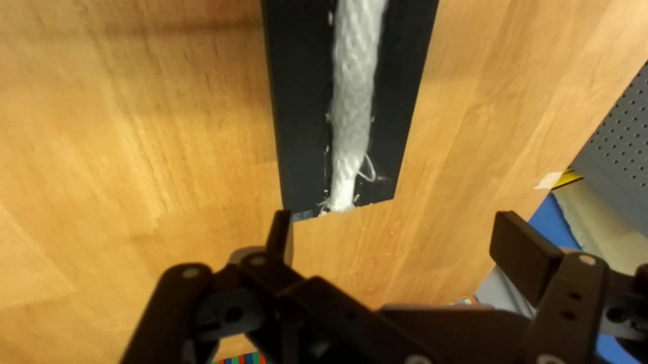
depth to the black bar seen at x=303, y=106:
16.1 cm
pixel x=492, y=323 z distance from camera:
9.0 cm
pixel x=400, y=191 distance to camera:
32.4 cm
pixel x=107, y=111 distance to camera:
20.0 cm
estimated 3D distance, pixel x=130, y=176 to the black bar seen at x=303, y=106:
13.9 cm
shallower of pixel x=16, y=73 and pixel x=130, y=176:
pixel x=16, y=73
